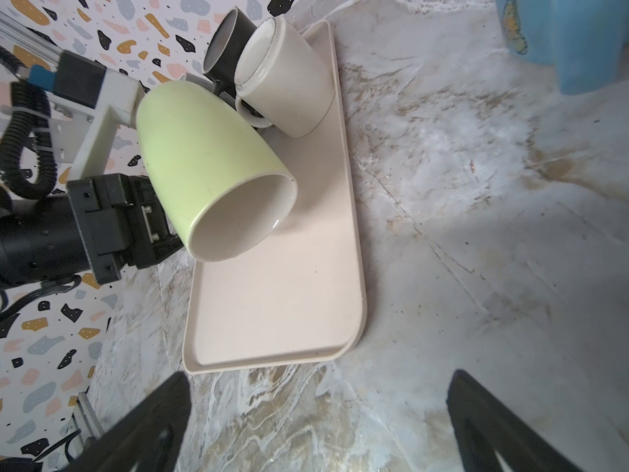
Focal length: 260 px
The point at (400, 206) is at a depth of 8 in.
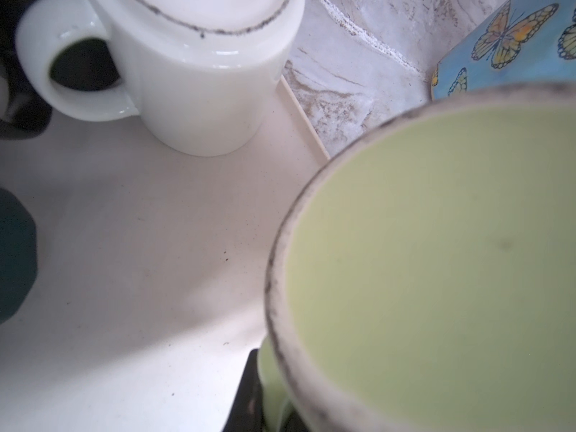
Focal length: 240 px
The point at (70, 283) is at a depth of 5 in.
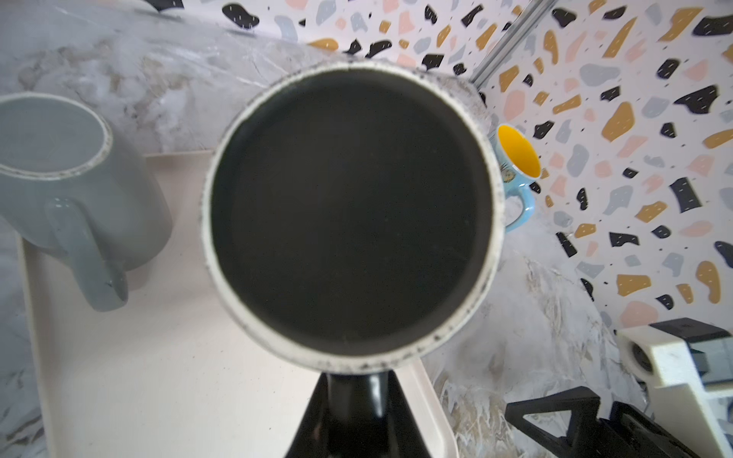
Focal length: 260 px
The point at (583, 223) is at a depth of 22 in.
